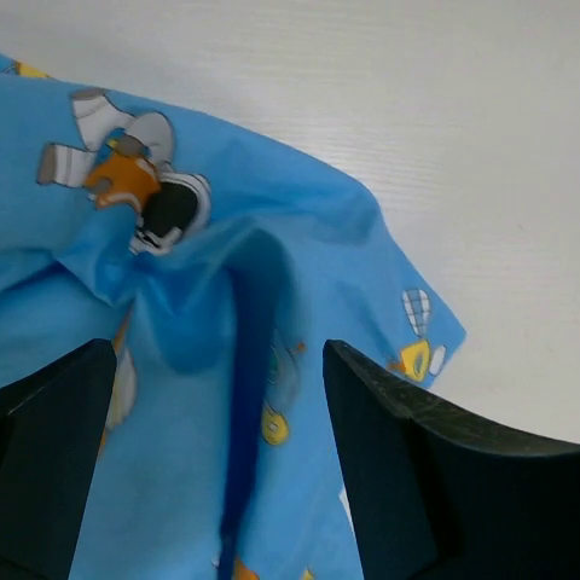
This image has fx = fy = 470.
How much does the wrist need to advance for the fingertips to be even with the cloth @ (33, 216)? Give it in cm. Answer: 5.2
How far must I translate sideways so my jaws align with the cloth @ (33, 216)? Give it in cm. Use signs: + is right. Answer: -6.9
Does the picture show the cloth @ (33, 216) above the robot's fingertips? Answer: yes
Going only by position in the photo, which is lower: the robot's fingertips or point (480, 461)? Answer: point (480, 461)
